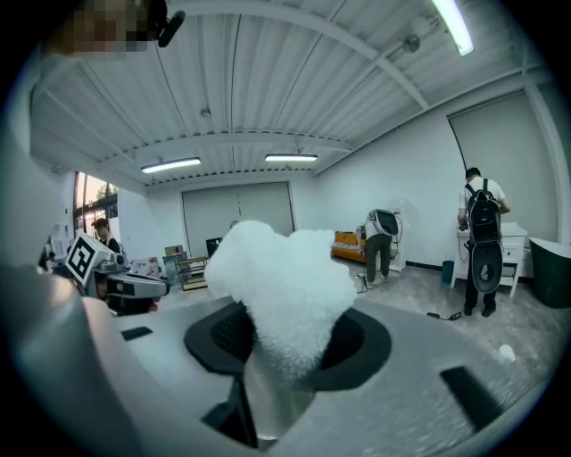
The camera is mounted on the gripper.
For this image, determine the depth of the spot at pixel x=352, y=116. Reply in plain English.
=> From the lens, the spot at pixel x=352, y=116 is about 190.4 cm away.
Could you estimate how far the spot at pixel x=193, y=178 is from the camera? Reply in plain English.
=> The distance from the camera to the spot at pixel x=193, y=178 is 352.3 cm.
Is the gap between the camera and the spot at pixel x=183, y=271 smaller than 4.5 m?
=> yes
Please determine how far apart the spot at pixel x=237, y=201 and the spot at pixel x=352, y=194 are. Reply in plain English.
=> The distance of the spot at pixel x=237, y=201 from the spot at pixel x=352, y=194 is about 347.8 cm.
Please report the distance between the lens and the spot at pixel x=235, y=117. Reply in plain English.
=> In camera coordinates, the spot at pixel x=235, y=117 has a depth of 166.4 cm.
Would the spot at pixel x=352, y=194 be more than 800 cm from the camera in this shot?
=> no
